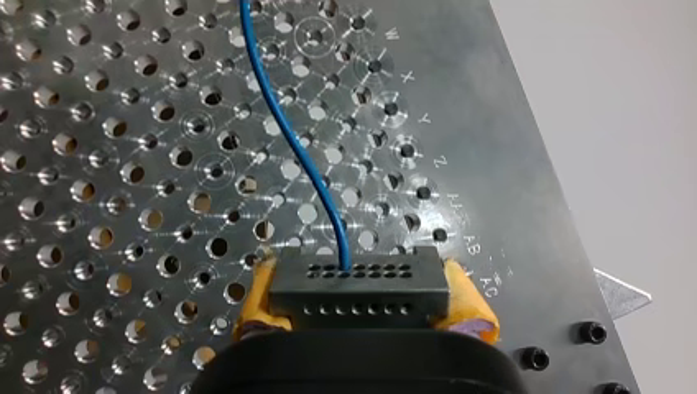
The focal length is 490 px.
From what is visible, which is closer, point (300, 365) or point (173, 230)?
point (300, 365)

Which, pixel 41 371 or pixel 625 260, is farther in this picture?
pixel 625 260

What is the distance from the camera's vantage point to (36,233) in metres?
0.194

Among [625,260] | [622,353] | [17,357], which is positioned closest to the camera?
[17,357]

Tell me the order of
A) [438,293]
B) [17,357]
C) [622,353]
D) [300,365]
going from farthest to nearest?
[622,353] > [17,357] > [438,293] > [300,365]

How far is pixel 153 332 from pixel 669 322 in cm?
24.3

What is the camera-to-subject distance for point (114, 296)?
0.645 ft

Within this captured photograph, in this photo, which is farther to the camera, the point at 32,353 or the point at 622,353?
the point at 622,353

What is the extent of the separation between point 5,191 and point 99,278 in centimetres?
4.9

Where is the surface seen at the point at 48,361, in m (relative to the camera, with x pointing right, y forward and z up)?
(-0.117, 0.192, -0.058)

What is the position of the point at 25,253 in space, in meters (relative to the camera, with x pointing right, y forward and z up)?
(-0.126, 0.193, -0.017)

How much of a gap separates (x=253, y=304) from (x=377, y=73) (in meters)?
0.138

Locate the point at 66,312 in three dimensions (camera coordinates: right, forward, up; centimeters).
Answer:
(-11.1, 19.4, -4.0)

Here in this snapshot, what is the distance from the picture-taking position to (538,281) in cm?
22.3

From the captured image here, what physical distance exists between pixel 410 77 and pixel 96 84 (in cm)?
13.1

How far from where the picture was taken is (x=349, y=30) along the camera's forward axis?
0.217 meters

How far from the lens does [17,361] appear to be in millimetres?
190

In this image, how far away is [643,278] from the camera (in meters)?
0.247

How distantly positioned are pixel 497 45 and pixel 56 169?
19.5cm

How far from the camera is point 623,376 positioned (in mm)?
225

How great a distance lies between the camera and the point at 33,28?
0.198 meters

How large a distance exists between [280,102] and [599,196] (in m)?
0.162

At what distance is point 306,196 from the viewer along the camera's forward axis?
0.688 feet
